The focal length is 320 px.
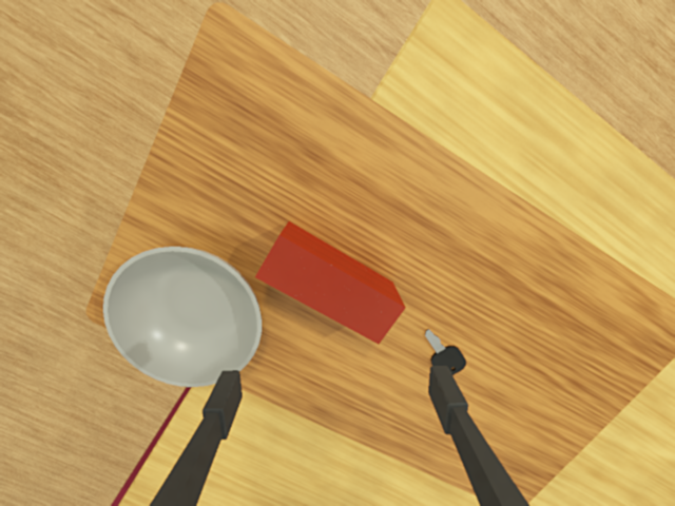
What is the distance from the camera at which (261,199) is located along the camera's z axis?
241mm

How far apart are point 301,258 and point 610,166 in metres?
0.24

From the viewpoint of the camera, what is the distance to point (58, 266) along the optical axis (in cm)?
98.4

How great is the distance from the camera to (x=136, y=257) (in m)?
0.22

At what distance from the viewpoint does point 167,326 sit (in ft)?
0.86

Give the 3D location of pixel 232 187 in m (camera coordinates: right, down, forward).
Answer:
(-0.078, -0.049, 0.238)

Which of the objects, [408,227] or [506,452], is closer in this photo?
[408,227]

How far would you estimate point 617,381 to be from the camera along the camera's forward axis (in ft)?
0.96

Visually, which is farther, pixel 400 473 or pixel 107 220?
pixel 107 220

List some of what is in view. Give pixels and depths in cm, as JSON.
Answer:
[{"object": "block", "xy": [331, 283], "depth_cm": 21.0}, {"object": "key", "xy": [445, 354], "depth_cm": 27.8}, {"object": "bowl", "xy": [182, 315], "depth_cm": 26.2}]

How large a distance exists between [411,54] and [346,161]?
8.2 cm

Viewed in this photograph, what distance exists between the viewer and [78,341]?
1.06 m

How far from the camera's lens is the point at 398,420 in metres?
0.30

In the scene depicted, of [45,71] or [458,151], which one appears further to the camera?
[45,71]

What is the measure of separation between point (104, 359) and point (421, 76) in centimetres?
129.7

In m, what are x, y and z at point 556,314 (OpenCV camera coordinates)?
(0.186, 0.052, 0.272)

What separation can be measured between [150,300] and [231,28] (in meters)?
0.20

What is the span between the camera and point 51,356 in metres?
1.07
